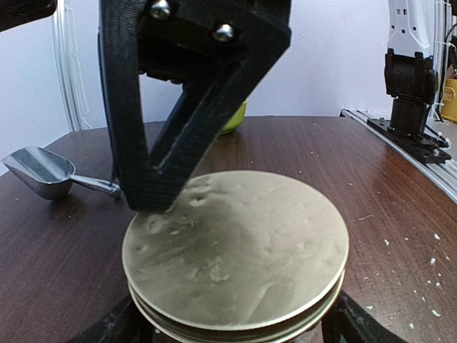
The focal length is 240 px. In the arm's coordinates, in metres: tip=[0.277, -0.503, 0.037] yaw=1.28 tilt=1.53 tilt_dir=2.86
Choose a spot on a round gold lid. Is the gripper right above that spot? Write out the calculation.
Round gold lid: pixel (250, 248)
Going straight down, the gripper lands at: (236, 303)
Offset right in the image ≈ 0.007 m
Offset up in the image ≈ -0.004 m
Image right, in the arm's axes = (cos(yaw), sin(yaw)) = (cos(1.28), sin(1.28)) = (0.287, 0.958)
Image up, in the arm's axes = (-sin(yaw), cos(yaw)) = (-0.958, 0.287)
Move = offset right × image right + offset up × image up = 0.007 × (0.287, 0.958) + (-0.004) × (-0.958, 0.287) = (0.006, 0.006) m
Target = tip + move = (0.277, -0.503) + (0.006, 0.006) = (0.283, -0.497) m
Distance to move = √(0.006² + 0.006²) = 0.008 m
Lined up (within 0.02 m)? 0.008 < 0.02, so yes
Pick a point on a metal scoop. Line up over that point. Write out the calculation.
Metal scoop: pixel (48, 173)
Going straight down, the gripper lands at: (236, 303)
Offset right in the image ≈ -0.232 m
Offset up in the image ≈ 0.149 m
Image right, in the arm's axes = (cos(yaw), sin(yaw)) = (cos(1.28), sin(1.28)) = (0.287, 0.958)
Image up, in the arm's axes = (-sin(yaw), cos(yaw)) = (-0.958, 0.287)
Move = offset right × image right + offset up × image up = -0.232 × (0.287, 0.958) + 0.149 × (-0.958, 0.287) = (-0.209, -0.179) m
Target = tip + move = (0.277, -0.503) + (-0.209, -0.179) = (0.068, -0.682) m
Distance to move = √((-0.209)² + (-0.179)²) = 0.275 m
Lined up to begin with (within 0.02 m)? 0.275 ≥ 0.02, so no
